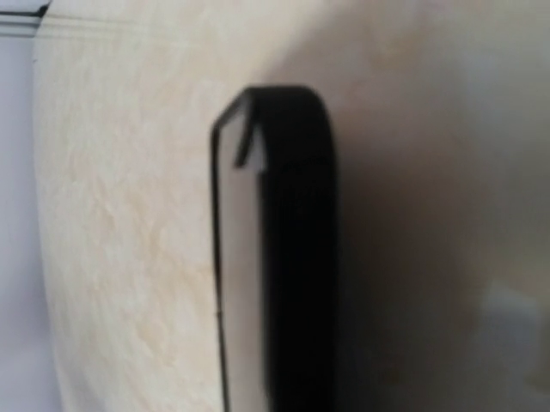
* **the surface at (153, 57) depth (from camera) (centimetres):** 19.0
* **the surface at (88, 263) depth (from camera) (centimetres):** 34.3
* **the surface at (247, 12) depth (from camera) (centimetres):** 12.6
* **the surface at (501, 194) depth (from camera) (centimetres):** 6.9
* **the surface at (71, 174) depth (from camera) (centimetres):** 37.0
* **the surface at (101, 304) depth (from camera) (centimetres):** 31.5
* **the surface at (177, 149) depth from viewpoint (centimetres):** 17.4
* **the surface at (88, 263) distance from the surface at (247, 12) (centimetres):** 28.0
